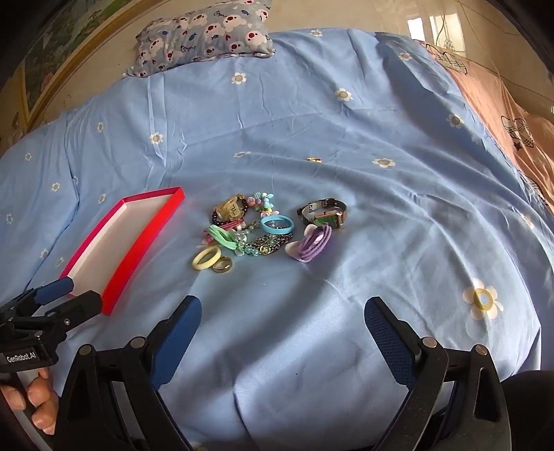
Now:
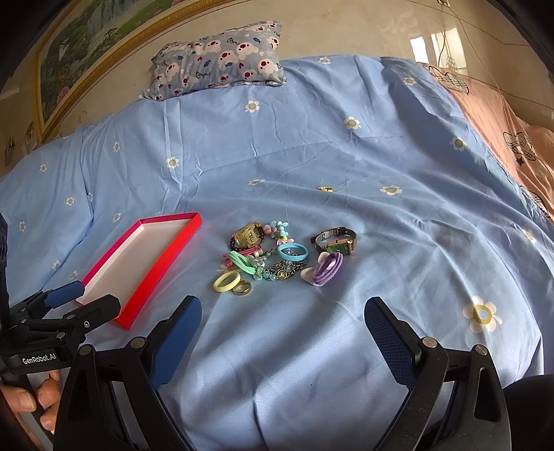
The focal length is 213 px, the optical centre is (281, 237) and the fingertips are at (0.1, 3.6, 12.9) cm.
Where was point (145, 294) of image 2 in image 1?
[126, 275]
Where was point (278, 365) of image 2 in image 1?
[260, 351]
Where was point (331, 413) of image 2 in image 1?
[319, 406]
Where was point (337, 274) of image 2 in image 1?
[324, 248]
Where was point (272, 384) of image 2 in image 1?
[253, 374]
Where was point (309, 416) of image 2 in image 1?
[295, 408]
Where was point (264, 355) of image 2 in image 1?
[245, 340]
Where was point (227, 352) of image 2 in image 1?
[206, 337]
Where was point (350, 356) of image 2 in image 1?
[339, 342]
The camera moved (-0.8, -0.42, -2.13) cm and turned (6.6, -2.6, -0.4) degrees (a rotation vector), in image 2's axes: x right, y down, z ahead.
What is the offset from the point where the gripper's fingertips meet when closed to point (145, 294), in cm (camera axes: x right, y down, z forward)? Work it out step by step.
Same point in image 1: (126, 275)
Lens distortion: too large to triangulate
Estimated depth ~ 26.7 cm
Right of the camera ~ -20.5 cm
Down from the camera ~ 8.6 cm
From the fingertips = (right, down, depth) - fingertips = (-20.5, 8.6, 26.7) - (0.1, 3.6, 12.9) = (-20.6, 5.0, 13.8) cm
Between the fingers? no
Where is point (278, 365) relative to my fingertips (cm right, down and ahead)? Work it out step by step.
Same point in image 1: (260, 351)
Lens distortion: too large to triangulate
Estimated depth ~ 15.3 cm
Right of the camera ~ -0.2 cm
Down from the camera ~ 10.5 cm
From the fingertips = (right, down, depth) - fingertips = (-0.2, 10.5, 15.3) - (0.1, 3.6, 12.9) = (-0.3, 6.9, 2.4) cm
Between the fingers? no
